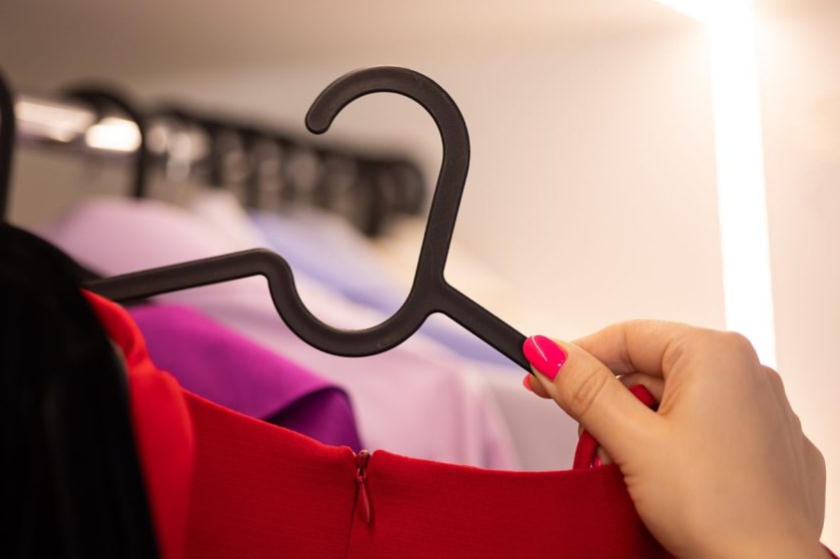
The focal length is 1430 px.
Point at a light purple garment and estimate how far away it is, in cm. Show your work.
Pixel: (378, 386)
Endpoints: (79, 206), (516, 460)
Span in pixels = sqrt((516 - 79)**2 + (460 - 206)**2) = 505 px
True span ~ 34.5 cm
Distance from the camera = focal length * true span / span in pixels = 1430 * 34.5 / 505 = 97.7 cm
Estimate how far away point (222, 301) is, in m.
1.03
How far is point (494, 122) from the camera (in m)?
1.28
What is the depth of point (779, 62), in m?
0.82
